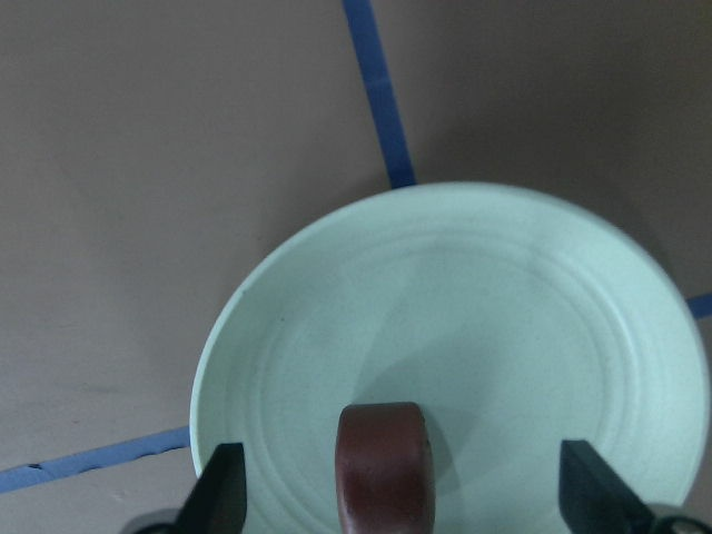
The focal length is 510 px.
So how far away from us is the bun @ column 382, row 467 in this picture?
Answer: 7.4 in
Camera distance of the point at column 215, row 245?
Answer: 8.1 in
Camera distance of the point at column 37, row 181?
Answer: 7.8 in
